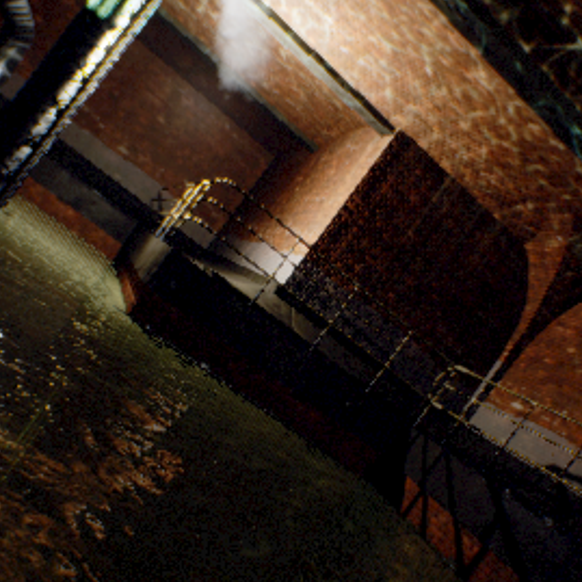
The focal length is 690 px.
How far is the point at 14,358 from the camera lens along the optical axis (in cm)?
1803

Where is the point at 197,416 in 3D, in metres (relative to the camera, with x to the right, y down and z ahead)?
(-1.44, 2.00, 10.77)

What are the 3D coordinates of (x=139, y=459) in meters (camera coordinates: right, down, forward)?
(-2.32, 2.64, 10.61)

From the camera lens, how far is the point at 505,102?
1045 cm

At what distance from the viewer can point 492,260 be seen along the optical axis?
14.3 metres

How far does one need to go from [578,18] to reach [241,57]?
34.0 ft

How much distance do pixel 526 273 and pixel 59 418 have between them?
972cm

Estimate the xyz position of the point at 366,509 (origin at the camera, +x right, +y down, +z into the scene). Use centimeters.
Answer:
(128, 369, 1131)

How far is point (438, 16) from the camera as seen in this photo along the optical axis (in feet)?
31.1

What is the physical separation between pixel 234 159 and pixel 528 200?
38.8 feet

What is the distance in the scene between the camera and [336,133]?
17203 mm

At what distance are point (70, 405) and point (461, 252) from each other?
26.8 feet

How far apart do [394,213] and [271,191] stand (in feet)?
22.7

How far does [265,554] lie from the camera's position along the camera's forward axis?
37.2ft

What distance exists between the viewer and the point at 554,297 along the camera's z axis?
14004 millimetres

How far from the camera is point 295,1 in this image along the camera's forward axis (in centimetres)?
1208

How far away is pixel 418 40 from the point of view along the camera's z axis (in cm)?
1078
